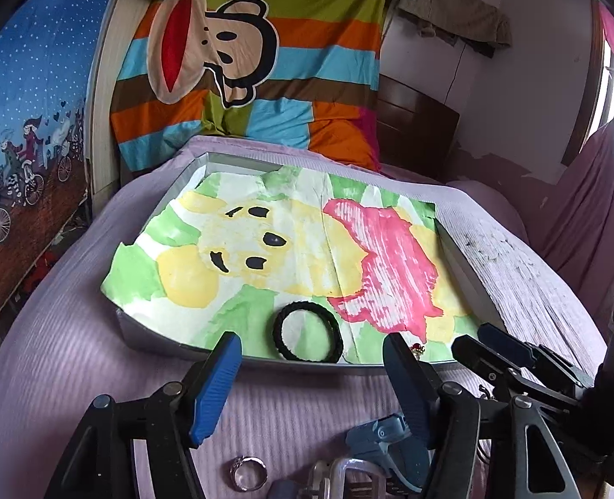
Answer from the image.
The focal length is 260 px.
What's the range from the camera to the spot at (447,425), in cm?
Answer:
5.4
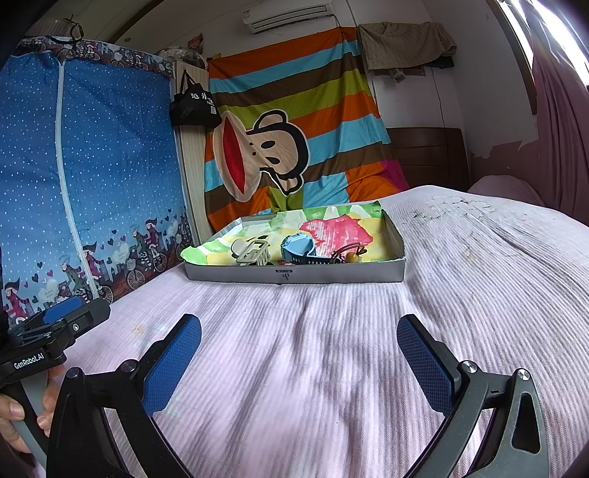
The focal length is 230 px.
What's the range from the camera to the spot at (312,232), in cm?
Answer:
48.1
